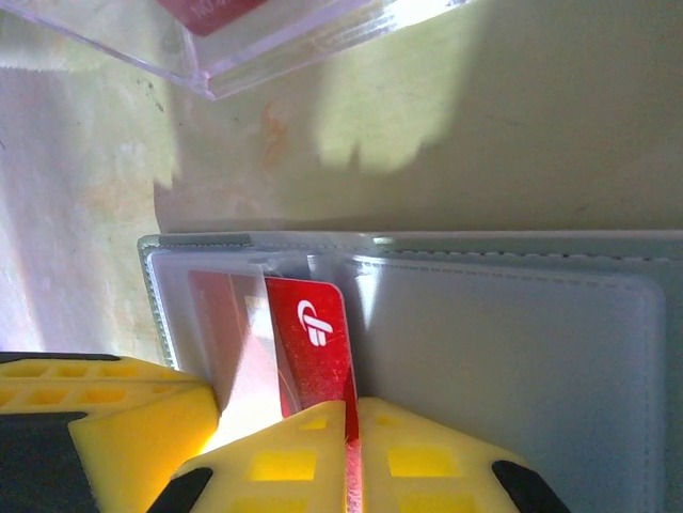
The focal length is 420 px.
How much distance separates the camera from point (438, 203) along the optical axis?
0.240 ft

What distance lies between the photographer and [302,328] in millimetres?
95

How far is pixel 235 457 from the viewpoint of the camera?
6.6 centimetres

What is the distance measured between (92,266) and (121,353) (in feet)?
0.149

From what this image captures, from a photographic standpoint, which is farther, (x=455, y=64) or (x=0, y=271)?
(x=0, y=271)

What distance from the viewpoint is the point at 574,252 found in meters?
0.060

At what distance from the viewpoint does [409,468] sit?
7.2 cm

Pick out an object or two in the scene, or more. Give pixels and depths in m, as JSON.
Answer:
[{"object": "card holder", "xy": [512, 354], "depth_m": 0.069}]

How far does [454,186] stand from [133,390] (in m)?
0.098

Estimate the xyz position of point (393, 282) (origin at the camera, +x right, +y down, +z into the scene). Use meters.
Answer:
(0.010, 0.005, 0.081)

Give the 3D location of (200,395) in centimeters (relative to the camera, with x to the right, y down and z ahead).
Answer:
(-4.3, 4.1, 12.2)

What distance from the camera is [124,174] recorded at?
0.150 metres

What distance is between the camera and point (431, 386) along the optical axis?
3.21 inches

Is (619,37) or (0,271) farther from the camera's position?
(0,271)

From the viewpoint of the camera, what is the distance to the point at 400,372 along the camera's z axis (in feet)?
0.282

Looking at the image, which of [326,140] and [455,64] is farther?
[326,140]

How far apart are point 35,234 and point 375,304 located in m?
0.257

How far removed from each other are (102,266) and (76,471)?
12.0 centimetres
